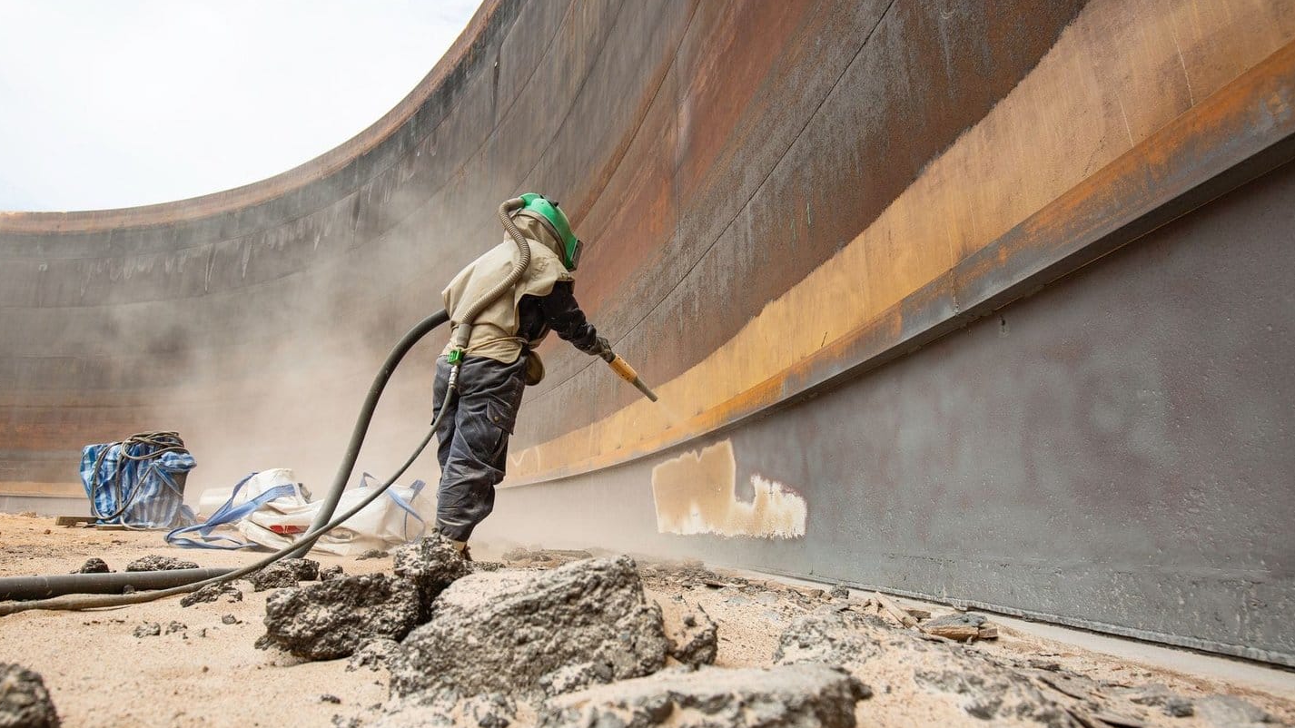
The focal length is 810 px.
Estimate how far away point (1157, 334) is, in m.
2.088
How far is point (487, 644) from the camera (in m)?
1.979
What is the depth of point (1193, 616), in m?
2.010
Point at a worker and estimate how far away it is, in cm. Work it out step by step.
Position in the image: (504, 359)
Opposite edges: (446, 536), (553, 201)
Size in the image = √((553 - 446)² + (536 - 201)²) = 352 px
Actual size ≈ 165.3 cm
Depth = focal length × actual size / size in the image = 810 × 165.3 / 352 = 380.4 cm
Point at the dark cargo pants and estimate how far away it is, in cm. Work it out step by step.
Position in the image: (475, 439)
Opposite edges: (456, 538), (489, 359)
Size in the image = √((489 - 456)² + (538 - 359)²) = 182 px
Actual size ≈ 83.2 cm
Depth = focal length × actual size / size in the image = 810 × 83.2 / 182 = 370.3 cm
